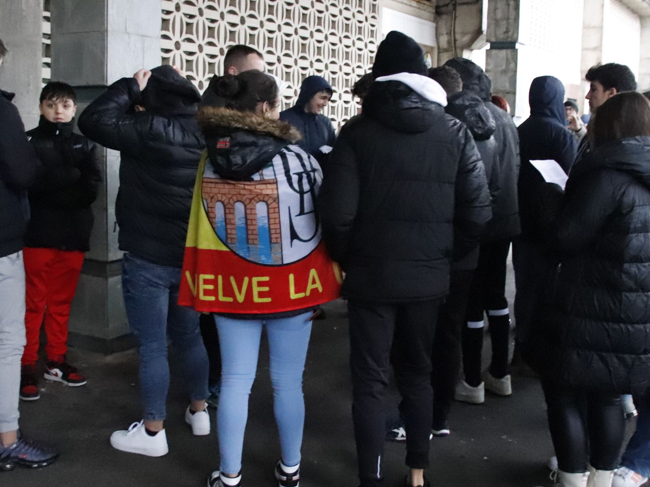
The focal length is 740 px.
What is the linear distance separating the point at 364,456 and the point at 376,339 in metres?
0.45

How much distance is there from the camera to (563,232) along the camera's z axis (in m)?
2.72

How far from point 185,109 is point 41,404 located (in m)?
1.84

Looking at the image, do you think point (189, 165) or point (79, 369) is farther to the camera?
point (79, 369)

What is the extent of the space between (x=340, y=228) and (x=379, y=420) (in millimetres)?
744

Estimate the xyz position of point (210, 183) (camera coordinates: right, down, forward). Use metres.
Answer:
(-0.43, -0.22, 2.75)

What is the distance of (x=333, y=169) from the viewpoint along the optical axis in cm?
269

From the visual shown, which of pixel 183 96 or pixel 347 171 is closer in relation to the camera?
pixel 347 171

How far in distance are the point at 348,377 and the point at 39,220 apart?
200cm

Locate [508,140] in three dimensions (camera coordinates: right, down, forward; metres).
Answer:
(0.93, -0.52, 3.77)

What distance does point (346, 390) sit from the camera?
4.30m

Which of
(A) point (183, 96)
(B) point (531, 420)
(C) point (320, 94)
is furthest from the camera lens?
(C) point (320, 94)

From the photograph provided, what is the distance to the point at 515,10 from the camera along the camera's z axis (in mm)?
8341

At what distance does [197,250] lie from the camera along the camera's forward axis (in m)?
2.80

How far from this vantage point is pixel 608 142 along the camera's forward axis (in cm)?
276

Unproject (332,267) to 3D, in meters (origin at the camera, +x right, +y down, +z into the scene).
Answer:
(0.03, 0.09, 2.87)

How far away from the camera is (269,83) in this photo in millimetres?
2725

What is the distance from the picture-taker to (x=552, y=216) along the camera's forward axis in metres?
2.91

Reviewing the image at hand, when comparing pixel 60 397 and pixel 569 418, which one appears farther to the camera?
pixel 60 397

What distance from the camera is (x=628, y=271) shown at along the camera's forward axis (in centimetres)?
267

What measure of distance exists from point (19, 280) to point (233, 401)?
3.58 feet

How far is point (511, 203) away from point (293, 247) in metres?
1.53

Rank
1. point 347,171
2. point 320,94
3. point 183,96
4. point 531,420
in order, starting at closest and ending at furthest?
point 347,171, point 183,96, point 531,420, point 320,94
